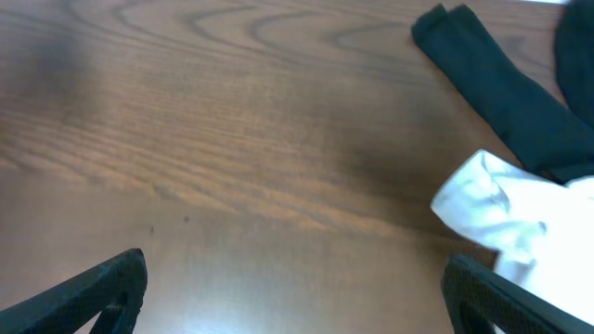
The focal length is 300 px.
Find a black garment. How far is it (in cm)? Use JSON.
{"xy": [548, 137], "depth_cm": 30.9}
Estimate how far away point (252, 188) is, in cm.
33.2
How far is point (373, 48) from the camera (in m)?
0.386
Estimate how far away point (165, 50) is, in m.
0.401
